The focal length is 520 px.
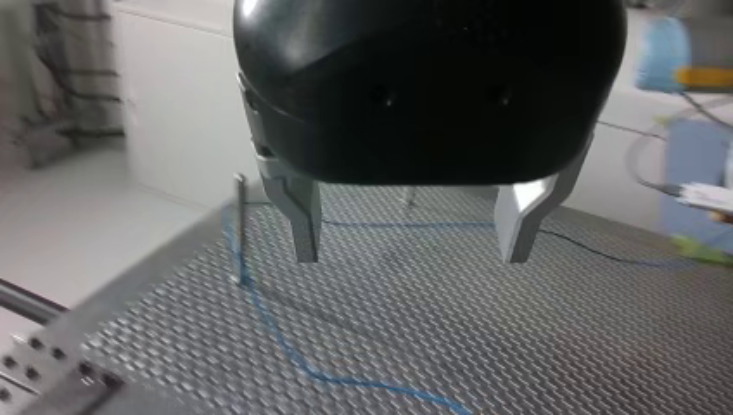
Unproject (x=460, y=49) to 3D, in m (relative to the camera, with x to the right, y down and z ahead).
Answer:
(0.012, -0.024, 0.073)

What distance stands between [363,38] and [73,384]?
56.0 centimetres

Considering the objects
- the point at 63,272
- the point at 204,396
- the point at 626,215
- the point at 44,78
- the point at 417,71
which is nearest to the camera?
the point at 417,71

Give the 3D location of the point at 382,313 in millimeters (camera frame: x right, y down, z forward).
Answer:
(13, 114, 666)

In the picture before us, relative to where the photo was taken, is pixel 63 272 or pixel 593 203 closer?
pixel 593 203

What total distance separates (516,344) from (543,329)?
0.056 meters

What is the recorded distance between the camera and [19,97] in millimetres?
2032

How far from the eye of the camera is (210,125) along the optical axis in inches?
70.48

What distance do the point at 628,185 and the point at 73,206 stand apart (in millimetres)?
1832

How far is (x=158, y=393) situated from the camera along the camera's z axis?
1.719 ft

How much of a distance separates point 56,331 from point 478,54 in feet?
2.066

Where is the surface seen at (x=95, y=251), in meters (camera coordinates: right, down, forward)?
(-0.902, 0.090, 1.722)

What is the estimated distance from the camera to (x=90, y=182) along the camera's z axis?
208.2 centimetres

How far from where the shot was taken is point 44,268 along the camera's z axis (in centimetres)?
162.5

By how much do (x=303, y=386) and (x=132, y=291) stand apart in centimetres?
25.1

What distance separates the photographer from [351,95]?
7.9 centimetres

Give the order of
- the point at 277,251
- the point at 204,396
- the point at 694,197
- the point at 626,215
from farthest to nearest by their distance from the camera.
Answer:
the point at 626,215, the point at 277,251, the point at 694,197, the point at 204,396

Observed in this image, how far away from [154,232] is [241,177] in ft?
4.591

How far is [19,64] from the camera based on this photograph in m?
1.983

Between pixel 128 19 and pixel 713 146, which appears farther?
pixel 128 19

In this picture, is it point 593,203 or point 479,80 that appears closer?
point 479,80

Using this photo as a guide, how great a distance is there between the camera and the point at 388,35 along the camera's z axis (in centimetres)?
7.2

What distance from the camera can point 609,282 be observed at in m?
0.786
